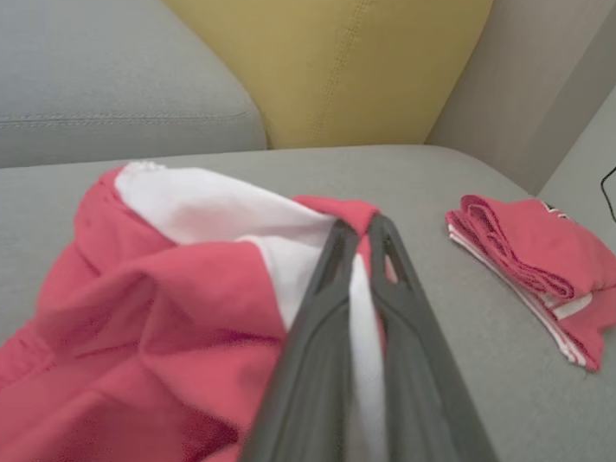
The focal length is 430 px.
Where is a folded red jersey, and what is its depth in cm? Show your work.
Location: (543, 259)
Edges: (482, 196), (612, 326)
Size in pixels = √((612 - 482)² + (326 - 196)²) = 184 px
Actual size ≈ 16.1 cm
Distance from the camera = focal length · actual size / size in pixels = 430 · 16.1 / 184 = 37.6 cm
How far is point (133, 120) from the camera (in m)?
0.470
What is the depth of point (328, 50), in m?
0.566
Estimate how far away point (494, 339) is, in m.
0.317
